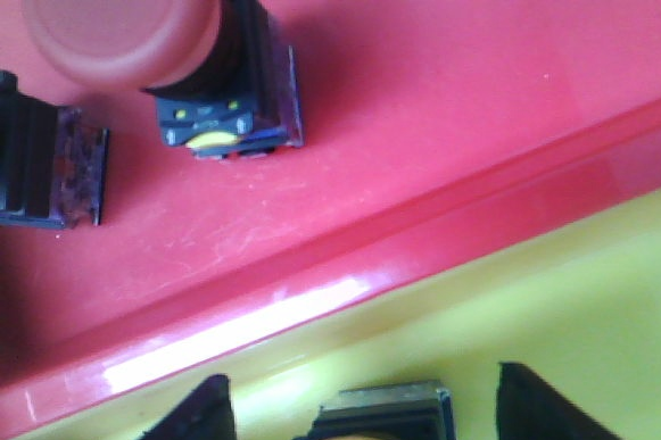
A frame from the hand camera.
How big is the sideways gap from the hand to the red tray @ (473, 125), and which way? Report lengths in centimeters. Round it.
Right: 3 centimeters.
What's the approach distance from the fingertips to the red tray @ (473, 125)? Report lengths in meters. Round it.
0.08 meters.
